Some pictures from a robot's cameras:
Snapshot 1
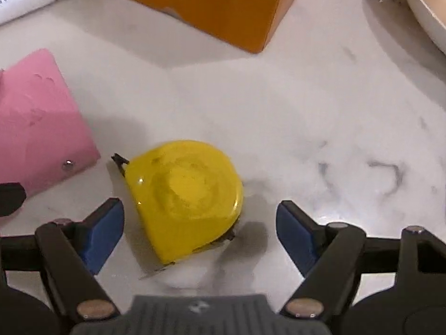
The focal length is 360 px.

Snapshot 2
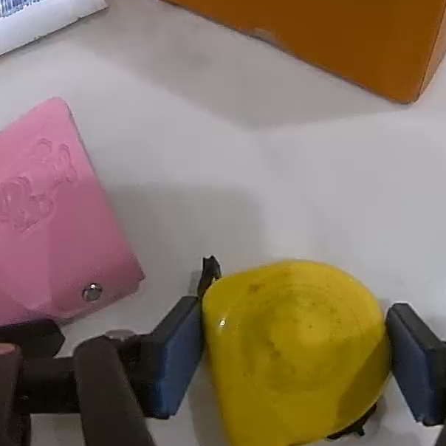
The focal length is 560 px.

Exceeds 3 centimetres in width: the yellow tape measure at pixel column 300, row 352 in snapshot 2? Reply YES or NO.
YES
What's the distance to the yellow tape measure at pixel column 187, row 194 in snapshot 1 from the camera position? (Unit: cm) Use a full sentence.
From the lens, the yellow tape measure at pixel column 187, row 194 in snapshot 1 is about 15.0 centimetres away.
